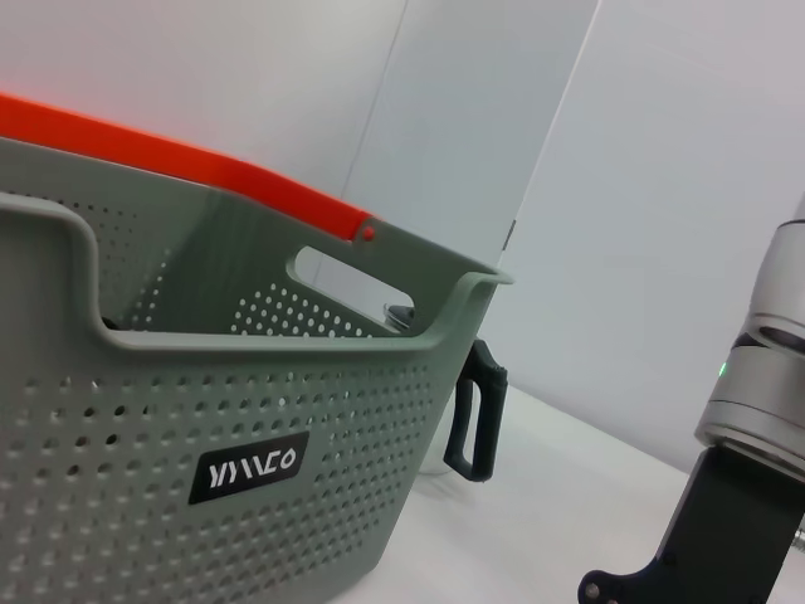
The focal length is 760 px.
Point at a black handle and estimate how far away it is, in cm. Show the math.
Location: (482, 370)
Opposite edges: (466, 479), (488, 348)
Span in the image = sqrt((488 - 466)^2 + (479 - 348)^2) = 133 px
Actual span ≈ 10.4 cm
Depth = focal length * actual span / span in the image = 760 * 10.4 / 133 = 59.4 cm
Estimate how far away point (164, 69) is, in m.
0.503
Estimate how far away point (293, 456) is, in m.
0.323
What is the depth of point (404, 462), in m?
0.414
